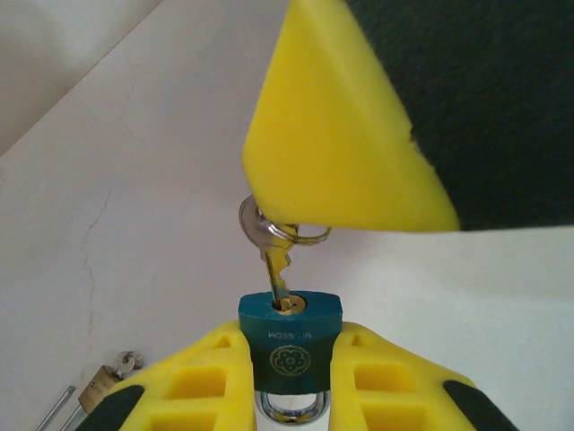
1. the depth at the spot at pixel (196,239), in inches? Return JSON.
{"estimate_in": 11.8}
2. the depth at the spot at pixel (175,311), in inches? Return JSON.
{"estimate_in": 10.7}
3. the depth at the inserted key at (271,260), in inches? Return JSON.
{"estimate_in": 3.3}
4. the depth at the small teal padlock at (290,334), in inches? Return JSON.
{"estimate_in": 3.2}
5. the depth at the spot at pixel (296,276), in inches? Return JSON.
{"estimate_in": 10.1}
